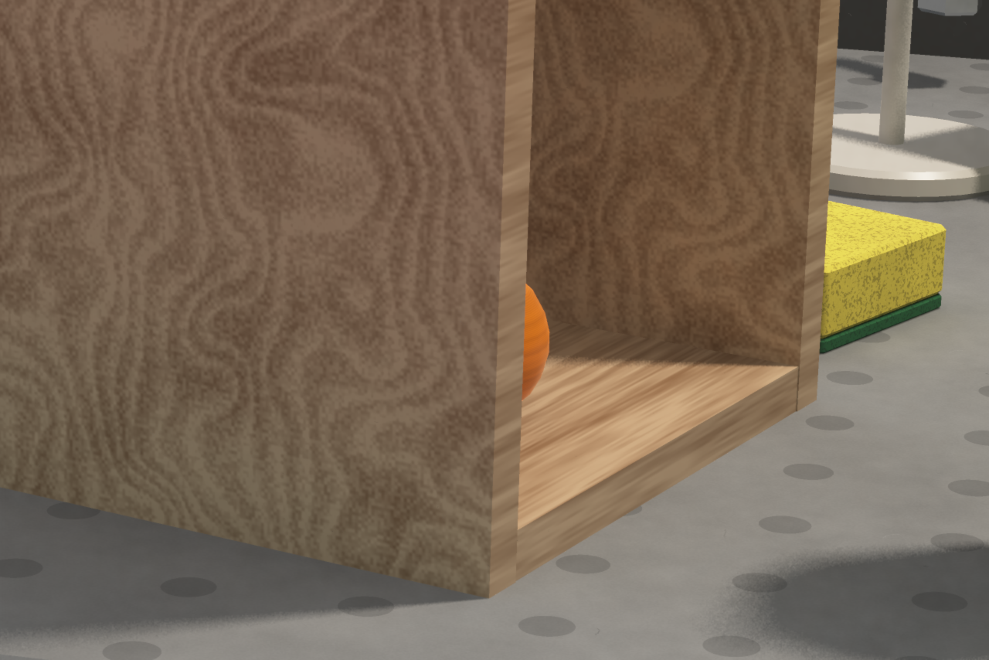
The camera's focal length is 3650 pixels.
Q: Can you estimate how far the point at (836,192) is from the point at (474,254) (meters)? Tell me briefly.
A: Around 0.57 m, point to point.
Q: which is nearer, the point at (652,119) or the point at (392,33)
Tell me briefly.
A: It's the point at (392,33).
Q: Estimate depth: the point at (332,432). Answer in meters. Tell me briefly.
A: I'd say 1.20 m.
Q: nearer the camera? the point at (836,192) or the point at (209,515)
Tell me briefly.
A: The point at (209,515), I think.
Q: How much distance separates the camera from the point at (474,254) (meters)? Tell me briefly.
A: Close to 1.16 m.
